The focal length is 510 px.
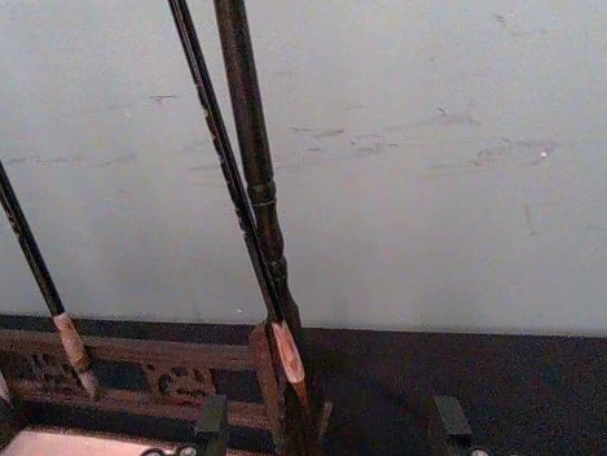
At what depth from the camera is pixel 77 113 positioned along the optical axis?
1.409 feet

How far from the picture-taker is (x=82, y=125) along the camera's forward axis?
0.433 m

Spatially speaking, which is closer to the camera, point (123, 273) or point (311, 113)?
point (311, 113)

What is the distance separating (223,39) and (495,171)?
236mm

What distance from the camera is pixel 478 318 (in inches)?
16.82

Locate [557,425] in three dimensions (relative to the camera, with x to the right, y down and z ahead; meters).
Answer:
(0.169, 0.131, 0.330)

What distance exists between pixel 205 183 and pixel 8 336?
185 mm

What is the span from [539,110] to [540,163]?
3.8cm

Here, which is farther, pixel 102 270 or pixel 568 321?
pixel 102 270

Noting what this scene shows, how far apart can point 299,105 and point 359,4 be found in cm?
8.0

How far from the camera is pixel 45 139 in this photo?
0.450 metres

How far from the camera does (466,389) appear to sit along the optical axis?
0.370m

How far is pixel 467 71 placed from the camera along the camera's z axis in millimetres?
340

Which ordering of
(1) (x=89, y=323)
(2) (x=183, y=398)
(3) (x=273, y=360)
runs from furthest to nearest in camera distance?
1. (1) (x=89, y=323)
2. (2) (x=183, y=398)
3. (3) (x=273, y=360)

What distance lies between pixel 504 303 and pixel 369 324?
0.117 metres

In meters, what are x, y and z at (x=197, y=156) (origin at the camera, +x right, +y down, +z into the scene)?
(-0.087, -0.059, 0.421)

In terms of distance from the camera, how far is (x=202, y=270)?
1.567 ft

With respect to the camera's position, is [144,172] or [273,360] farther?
[144,172]

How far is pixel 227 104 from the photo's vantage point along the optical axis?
15.44 inches

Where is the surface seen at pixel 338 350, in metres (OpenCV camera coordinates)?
(0.030, 0.104, 0.429)

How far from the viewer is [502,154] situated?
359mm

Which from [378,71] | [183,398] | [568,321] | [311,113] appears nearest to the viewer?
[183,398]

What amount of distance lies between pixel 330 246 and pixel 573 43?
0.738 ft
